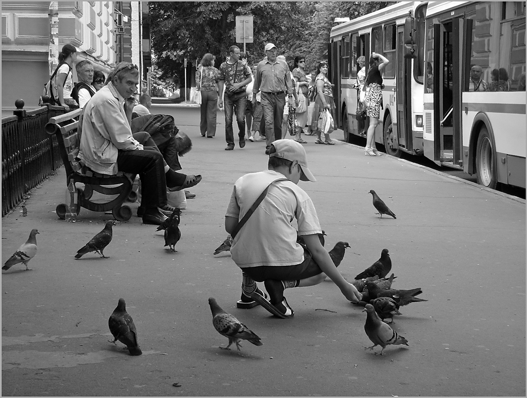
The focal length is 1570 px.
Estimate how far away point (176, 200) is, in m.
19.359
